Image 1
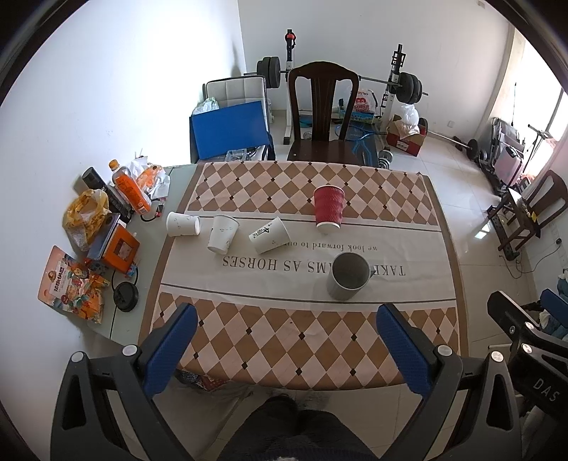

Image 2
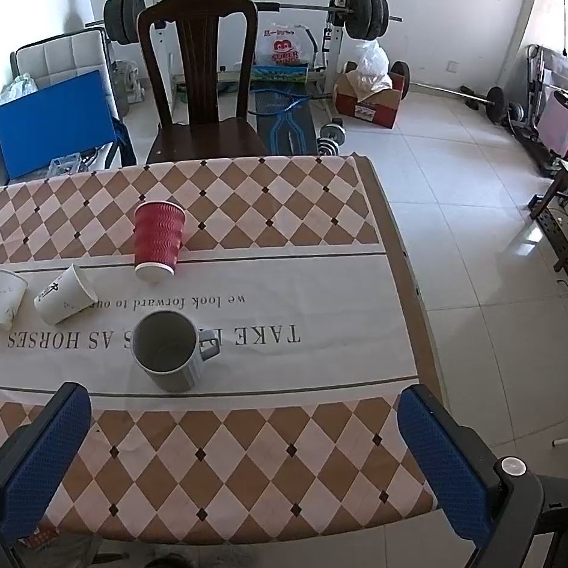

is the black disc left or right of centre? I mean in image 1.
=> Right
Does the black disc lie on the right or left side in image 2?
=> Right
